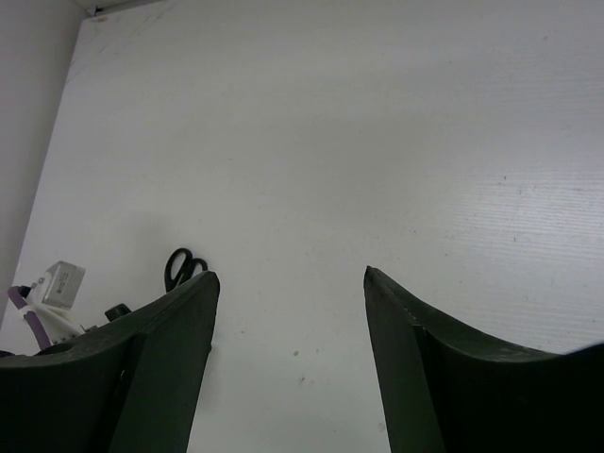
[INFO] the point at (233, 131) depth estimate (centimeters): 48.9
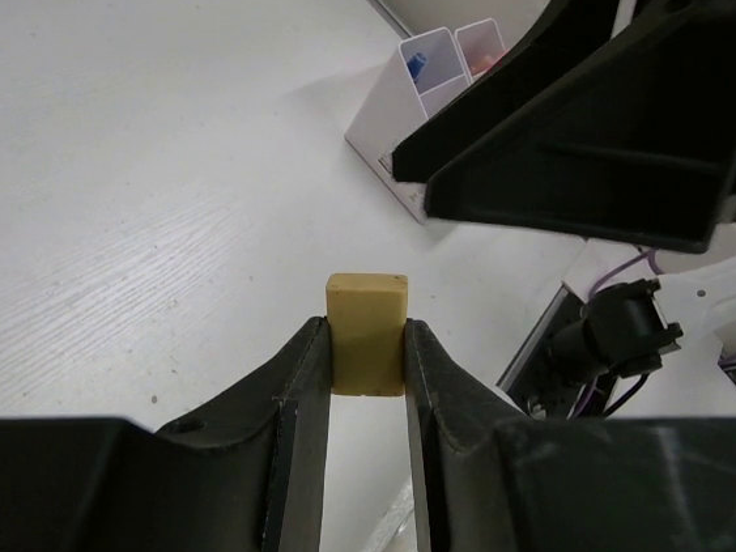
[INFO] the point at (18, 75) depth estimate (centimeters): 44.0
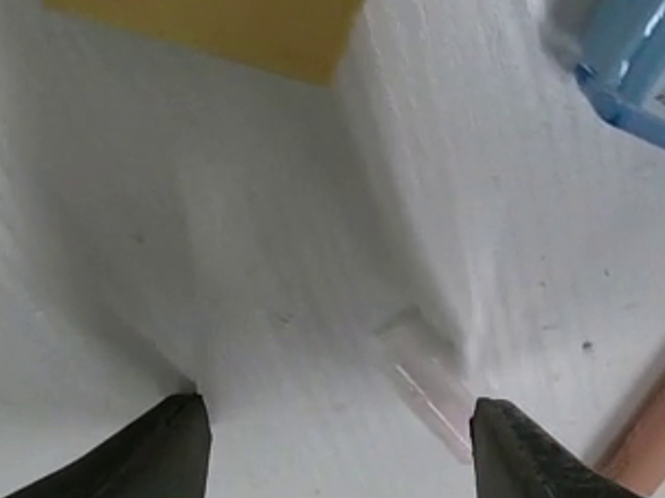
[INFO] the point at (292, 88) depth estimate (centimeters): 11.1
